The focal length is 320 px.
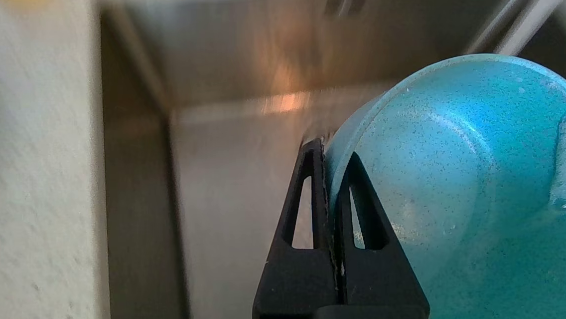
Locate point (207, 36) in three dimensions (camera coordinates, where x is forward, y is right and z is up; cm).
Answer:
(36.4, -8.5, 13.8)

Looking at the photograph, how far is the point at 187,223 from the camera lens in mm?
442

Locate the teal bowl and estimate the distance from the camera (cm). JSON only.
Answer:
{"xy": [472, 191], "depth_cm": 17.9}

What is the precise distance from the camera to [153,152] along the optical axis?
39.1 cm

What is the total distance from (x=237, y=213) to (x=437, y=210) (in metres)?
0.316

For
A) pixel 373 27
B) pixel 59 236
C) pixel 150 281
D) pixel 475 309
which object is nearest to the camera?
pixel 475 309

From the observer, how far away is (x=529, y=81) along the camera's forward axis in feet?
0.453

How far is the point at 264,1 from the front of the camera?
0.338 m

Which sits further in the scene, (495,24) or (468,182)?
(495,24)

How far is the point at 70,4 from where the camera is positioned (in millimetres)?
273

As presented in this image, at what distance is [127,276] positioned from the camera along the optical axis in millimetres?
240

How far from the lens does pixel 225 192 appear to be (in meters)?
0.462

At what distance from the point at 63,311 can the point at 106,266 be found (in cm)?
3.3

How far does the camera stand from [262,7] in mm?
345

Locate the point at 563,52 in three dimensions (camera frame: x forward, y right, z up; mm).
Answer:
(382, 348, 133)

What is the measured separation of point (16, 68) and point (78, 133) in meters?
0.074

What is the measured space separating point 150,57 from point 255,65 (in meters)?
0.128
